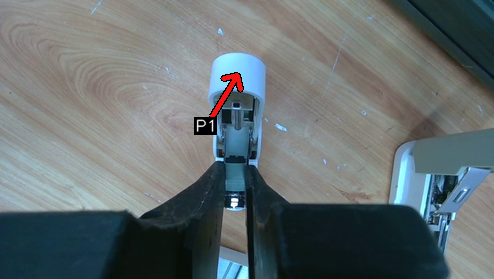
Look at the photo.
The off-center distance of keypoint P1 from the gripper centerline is 0.4 cm to the right.
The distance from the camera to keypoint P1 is 8.8 cm.
